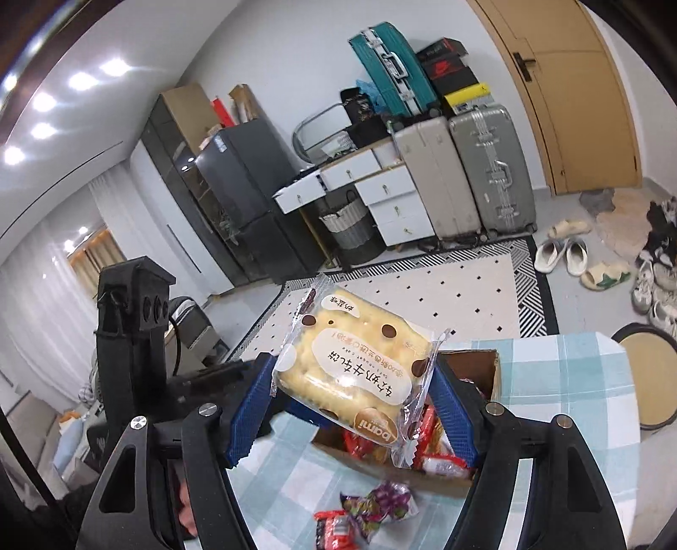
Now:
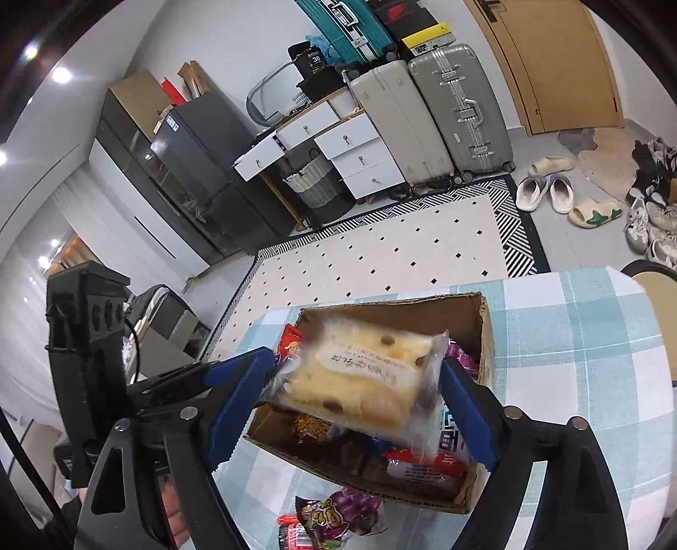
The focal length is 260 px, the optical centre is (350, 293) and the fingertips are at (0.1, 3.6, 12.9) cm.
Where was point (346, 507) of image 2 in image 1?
[383, 500]
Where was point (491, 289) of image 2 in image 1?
[504, 346]
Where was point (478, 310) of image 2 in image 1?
[493, 362]
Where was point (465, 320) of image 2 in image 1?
[482, 369]
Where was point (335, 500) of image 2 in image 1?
[375, 494]
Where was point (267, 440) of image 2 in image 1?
[323, 440]
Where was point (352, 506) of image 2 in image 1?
[387, 500]
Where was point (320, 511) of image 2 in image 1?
[365, 501]
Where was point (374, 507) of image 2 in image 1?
[404, 502]
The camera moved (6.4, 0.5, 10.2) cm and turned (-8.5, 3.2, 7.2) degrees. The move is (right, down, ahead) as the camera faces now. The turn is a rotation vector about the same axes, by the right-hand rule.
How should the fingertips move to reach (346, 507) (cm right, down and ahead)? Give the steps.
Same point in image 1: (383, 500)
Lens distortion: large, but it mostly cancels out here
With the camera's turn undone = (383, 500) rotated by (8.5, -3.2, -7.2) degrees = (387, 438)
Parallax in y = 438 - 507 = -69 px
Pixels from centre = 438 - 293 = 145 px
Depth = (focal length · move down - pixels from centre · move ahead) / parallax = (260 · 0.5 - 145 · 10.2) / (-69) = (130 - 1479) / (-69) = -1349 / (-69) = 19.6 cm
Right of the camera ≈ -0.4 cm
Down from the camera ≈ 21.5 cm
From the fingertips = (right, down, depth) - fingertips = (-0.4, 21.5, 19.6) - (0.1, 3.6, 12.9) = (-0.5, 17.9, 6.7) cm
Between the fingers? no
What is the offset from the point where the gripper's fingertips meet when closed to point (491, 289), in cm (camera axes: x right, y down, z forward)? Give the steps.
Same point in image 1: (504, 346)
Lens distortion: too large to triangulate
Depth ≈ 31.5 cm
Right of the camera ≈ 19.2 cm
Down from the camera ≈ -0.6 cm
From the fingertips = (right, down, depth) - fingertips = (19.2, -0.6, 31.5) - (0.1, 3.6, 12.9) = (19.1, -4.2, 18.6) cm
Between the fingers? no
